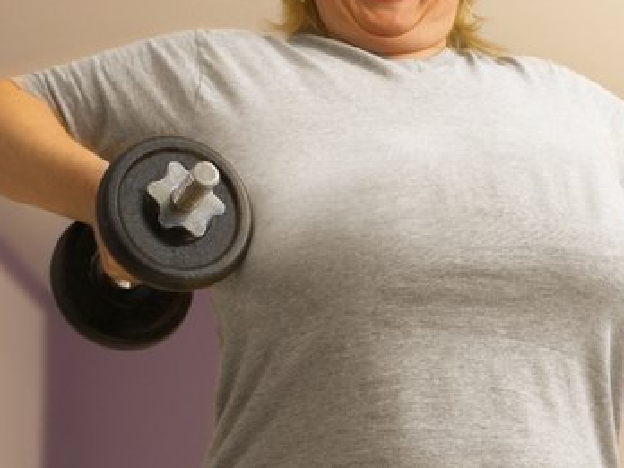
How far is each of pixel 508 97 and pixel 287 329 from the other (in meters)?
0.23

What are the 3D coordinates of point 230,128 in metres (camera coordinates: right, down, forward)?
(-0.05, -0.07, 1.14)

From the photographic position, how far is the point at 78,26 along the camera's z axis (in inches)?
157

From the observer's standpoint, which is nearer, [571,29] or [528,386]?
[528,386]

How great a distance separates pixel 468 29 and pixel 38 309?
444cm

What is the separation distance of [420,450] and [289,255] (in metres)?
0.14

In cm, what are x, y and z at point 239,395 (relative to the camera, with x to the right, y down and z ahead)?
(-4, 10, 110)

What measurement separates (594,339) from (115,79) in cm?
35

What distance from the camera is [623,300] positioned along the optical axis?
1.11 metres

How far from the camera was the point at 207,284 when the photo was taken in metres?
1.04

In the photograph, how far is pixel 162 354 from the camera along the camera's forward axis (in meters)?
5.61

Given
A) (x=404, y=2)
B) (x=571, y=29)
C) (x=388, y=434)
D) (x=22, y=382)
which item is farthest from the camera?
(x=22, y=382)

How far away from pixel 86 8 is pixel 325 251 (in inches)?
116

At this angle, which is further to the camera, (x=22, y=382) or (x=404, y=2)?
(x=22, y=382)

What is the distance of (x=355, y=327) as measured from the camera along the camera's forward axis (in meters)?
1.06

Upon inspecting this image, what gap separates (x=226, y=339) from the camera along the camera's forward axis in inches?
44.1

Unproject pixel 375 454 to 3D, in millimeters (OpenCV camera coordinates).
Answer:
(37, 129, 1033)

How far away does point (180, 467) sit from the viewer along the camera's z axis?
217 inches

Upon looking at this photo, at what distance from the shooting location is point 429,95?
46.0 inches

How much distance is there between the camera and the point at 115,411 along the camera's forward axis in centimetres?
561

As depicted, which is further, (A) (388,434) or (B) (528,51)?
(B) (528,51)

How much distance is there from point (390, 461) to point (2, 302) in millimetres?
4276

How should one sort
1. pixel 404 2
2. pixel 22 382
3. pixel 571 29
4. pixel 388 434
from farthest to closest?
pixel 22 382 → pixel 571 29 → pixel 404 2 → pixel 388 434
